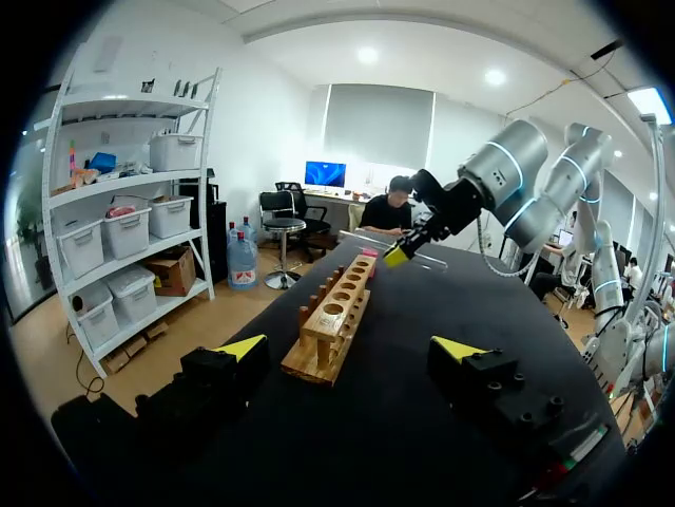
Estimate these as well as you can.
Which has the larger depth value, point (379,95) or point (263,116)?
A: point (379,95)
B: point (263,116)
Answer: A
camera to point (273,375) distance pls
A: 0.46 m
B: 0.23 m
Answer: B
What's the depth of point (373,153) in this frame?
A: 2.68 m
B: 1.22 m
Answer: A
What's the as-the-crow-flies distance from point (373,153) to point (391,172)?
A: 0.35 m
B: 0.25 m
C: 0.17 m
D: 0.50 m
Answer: A
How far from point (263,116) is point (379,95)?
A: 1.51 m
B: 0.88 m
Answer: A
